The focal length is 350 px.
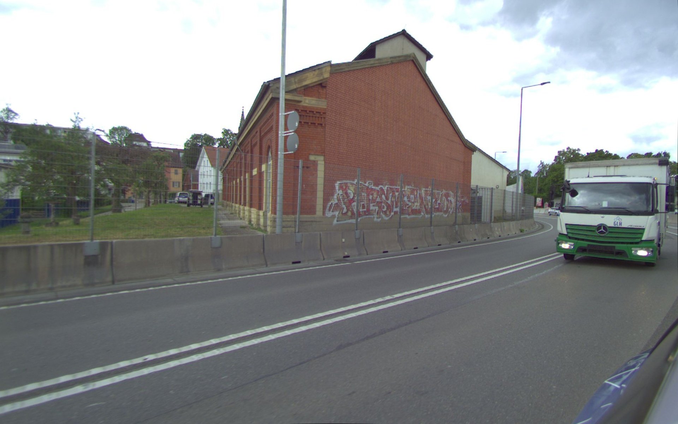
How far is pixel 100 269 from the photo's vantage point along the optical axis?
6963mm

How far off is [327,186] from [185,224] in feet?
26.6

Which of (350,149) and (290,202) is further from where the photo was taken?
(350,149)

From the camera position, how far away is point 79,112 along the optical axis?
16220mm

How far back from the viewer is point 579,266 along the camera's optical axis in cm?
931

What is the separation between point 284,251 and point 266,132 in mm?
6261

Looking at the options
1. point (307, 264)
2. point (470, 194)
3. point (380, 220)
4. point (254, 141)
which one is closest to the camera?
point (307, 264)

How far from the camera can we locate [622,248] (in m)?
9.54

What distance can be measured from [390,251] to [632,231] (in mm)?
6941

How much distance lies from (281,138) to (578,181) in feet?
29.6

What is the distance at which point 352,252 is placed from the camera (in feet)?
38.0

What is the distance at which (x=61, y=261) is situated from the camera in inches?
259

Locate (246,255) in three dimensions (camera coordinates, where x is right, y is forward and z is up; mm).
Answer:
(-2279, 9080, -1176)

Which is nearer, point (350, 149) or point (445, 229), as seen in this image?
point (350, 149)

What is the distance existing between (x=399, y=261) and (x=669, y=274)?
6.35 metres

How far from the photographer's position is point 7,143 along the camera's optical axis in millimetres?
6029

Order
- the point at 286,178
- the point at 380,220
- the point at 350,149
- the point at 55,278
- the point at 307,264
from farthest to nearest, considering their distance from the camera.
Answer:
the point at 380,220, the point at 350,149, the point at 286,178, the point at 307,264, the point at 55,278

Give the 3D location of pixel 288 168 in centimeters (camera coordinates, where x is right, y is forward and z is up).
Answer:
(-158, 1206, 131)

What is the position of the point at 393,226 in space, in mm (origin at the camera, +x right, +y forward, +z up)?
(2770, 16420, -824)

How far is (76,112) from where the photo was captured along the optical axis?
16.0 meters

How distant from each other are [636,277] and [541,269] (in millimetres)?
1851

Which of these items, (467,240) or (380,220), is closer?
(380,220)

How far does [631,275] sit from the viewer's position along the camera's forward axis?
27.0ft
